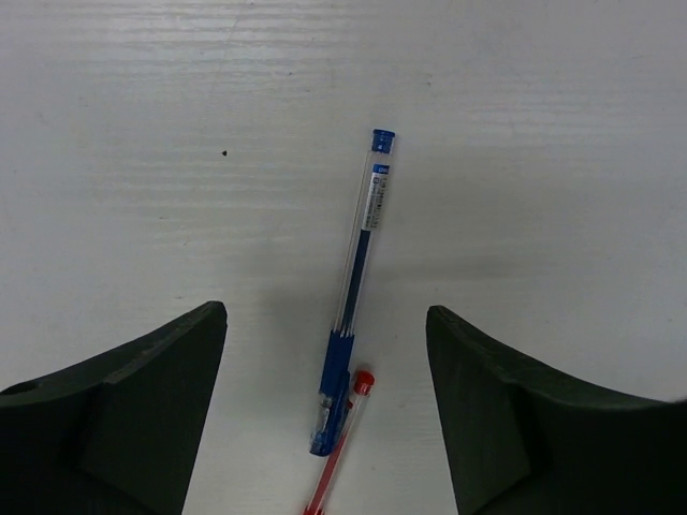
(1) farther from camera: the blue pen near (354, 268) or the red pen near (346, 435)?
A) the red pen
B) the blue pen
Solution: A
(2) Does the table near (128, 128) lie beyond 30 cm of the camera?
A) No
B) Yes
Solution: A
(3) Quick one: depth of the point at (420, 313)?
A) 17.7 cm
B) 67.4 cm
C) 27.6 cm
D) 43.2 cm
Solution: A
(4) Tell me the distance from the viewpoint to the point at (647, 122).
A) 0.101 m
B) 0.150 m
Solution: B
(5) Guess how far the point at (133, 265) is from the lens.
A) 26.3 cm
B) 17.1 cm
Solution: B
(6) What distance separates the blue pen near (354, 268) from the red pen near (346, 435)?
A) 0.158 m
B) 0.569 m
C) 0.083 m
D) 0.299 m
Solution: C
